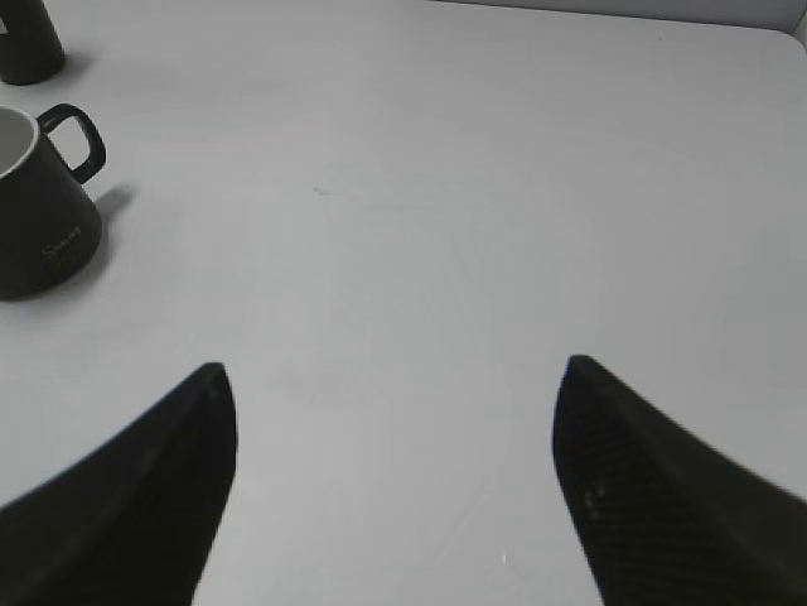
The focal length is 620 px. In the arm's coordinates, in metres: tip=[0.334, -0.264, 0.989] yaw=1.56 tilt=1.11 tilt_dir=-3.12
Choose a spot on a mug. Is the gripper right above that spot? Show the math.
Mug: pixel (38, 208)
Where the gripper would land: below the picture
Gap right in the picture ≈ -0.213 m
Gap up in the picture ≈ 0.209 m
Picture right, in the arm's axes = (cos(yaw), sin(yaw)) = (cos(1.56), sin(1.56)) = (0.011, 1.000)
Picture up, in the arm's axes = (-sin(yaw), cos(yaw)) = (-1.000, 0.011)
Move = gap right * picture right + gap up * picture up = -0.213 * (0.011, 1.000) + 0.209 * (-1.000, 0.011) = (-0.211, -0.211) m
Target = tip + move = (0.334, -0.264) + (-0.211, -0.211) = (0.123, -0.475) m
Length of the move = sqrt((-0.211)^2 + (-0.211)^2) = 0.298 m
Lined up (within 0.02 m)? 0.298 >= 0.02, so no
